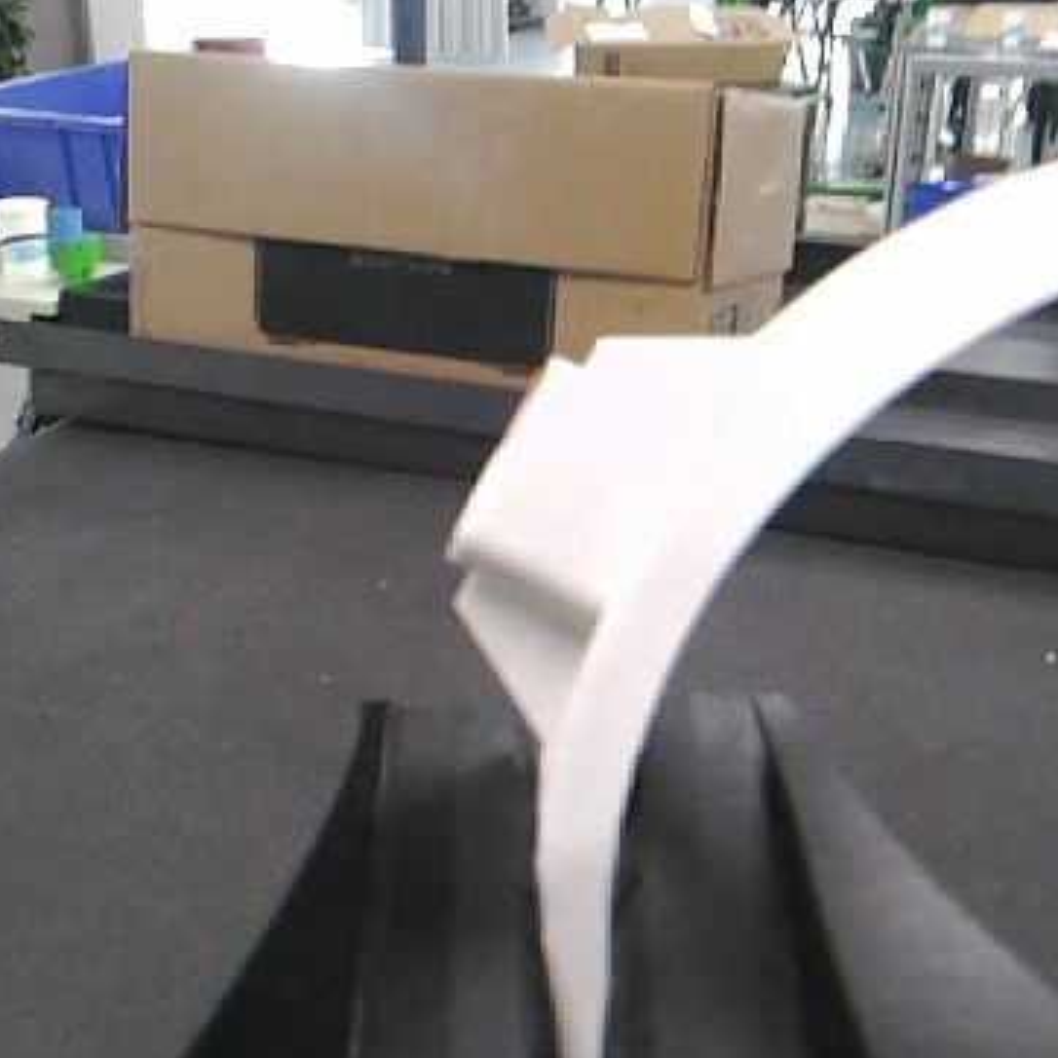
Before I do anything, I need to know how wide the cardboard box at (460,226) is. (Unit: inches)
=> 8.3 in.
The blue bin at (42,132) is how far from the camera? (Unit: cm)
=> 173.9 cm.
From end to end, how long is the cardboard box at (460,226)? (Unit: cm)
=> 49.2 cm.
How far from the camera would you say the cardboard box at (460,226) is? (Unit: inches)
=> 39.7 in.
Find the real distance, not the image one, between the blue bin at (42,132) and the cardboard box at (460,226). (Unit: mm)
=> 939 mm.
